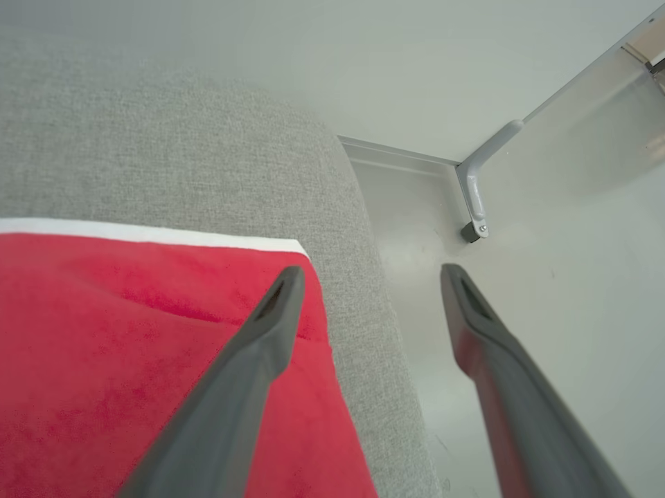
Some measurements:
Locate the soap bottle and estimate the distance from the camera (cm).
This photo doesn't show any soap bottle.
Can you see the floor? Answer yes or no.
Yes.
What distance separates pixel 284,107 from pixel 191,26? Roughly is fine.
I get 30 centimetres.
